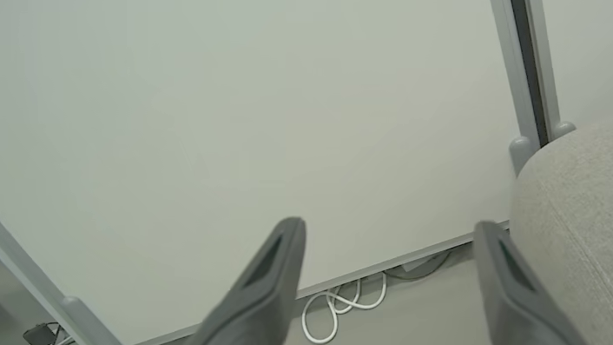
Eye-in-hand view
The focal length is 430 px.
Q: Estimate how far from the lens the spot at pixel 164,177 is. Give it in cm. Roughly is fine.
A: 80 centimeters
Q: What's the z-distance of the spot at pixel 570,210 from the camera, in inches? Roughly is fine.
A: 13 inches
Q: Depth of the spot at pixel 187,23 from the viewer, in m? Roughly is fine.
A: 0.69 meters
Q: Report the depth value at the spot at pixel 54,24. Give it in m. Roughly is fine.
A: 0.72 meters
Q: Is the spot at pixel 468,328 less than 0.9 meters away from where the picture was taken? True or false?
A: true
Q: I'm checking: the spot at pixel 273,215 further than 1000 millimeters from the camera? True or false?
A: false
